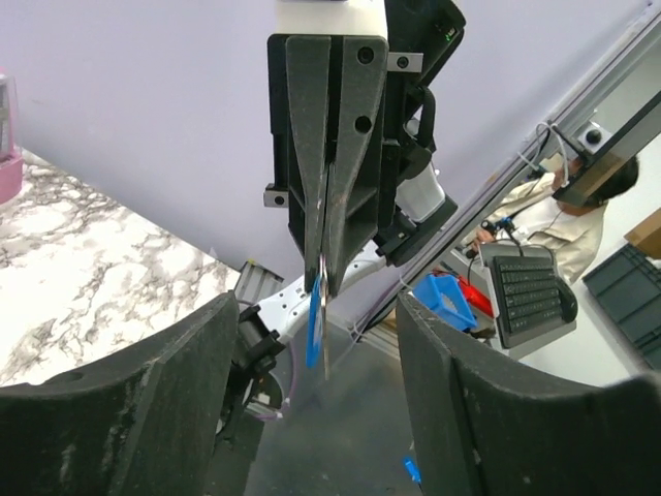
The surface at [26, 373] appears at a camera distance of 19.2 inches.
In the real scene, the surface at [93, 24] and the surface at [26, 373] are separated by 21.9 inches, point to point.
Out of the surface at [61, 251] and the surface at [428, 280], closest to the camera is the surface at [61, 251].
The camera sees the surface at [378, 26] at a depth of 7.8 inches.
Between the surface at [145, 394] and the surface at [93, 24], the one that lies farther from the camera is the surface at [93, 24].
